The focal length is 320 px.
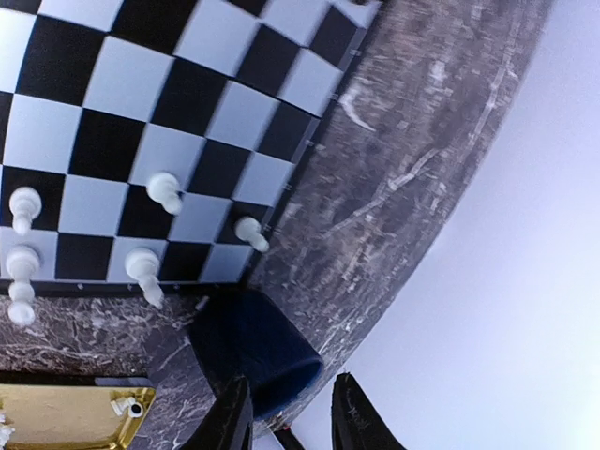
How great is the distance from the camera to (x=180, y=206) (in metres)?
0.166

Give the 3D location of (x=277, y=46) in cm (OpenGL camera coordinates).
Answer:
(-0.7, 9.1, -14.6)

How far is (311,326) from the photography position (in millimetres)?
389

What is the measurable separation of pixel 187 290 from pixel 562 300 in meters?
0.501

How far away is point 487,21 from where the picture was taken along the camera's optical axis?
25.4 centimetres

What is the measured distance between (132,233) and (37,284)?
64 millimetres

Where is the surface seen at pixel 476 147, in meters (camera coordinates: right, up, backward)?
(0.262, 0.110, -0.394)

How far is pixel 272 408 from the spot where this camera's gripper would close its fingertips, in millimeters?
194

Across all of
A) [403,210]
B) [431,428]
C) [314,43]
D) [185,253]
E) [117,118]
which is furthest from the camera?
[431,428]

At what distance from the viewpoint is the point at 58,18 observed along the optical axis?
0.270 feet

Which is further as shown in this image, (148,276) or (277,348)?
(277,348)

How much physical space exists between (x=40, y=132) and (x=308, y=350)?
0.216m

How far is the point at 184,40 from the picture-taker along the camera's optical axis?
119mm

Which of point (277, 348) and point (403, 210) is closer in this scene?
point (277, 348)

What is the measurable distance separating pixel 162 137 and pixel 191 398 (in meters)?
0.315

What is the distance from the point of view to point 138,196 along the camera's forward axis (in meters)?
0.149

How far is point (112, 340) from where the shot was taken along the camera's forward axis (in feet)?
0.690

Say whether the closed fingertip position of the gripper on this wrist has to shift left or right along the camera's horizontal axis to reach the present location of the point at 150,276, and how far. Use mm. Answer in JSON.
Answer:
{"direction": "left", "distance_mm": 76}

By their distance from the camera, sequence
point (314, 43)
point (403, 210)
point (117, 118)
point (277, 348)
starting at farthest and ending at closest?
point (403, 210), point (277, 348), point (314, 43), point (117, 118)

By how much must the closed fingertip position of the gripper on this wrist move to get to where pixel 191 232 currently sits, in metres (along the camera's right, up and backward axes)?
(-0.059, 0.048, -0.089)

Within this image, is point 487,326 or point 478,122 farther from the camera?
point 487,326

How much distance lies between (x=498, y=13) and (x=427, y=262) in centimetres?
40.0

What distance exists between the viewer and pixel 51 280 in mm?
140

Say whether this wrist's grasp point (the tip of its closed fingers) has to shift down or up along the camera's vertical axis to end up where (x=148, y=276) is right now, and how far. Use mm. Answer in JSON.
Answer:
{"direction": "up", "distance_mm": 25}

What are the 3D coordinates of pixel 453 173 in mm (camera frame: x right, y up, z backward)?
(216, 69, -389)

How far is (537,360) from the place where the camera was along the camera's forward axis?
0.365m

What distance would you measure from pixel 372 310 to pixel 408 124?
0.314m
